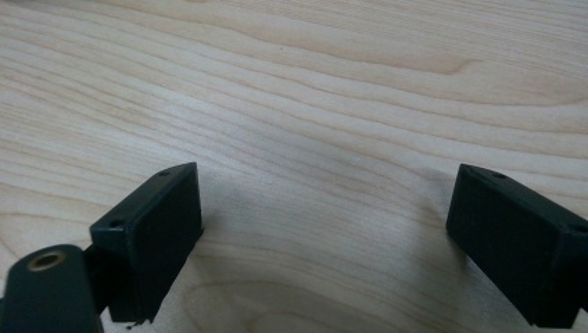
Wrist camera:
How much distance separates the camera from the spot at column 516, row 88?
Maybe 13 centimetres.
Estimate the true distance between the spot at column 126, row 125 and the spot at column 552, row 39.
Best guess: 19 centimetres.
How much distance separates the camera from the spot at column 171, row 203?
Roughly 7 centimetres.
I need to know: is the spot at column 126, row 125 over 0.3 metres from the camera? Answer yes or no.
no
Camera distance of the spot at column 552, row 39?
It's roughly 14 centimetres from the lens.
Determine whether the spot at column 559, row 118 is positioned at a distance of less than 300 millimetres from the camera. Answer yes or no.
yes
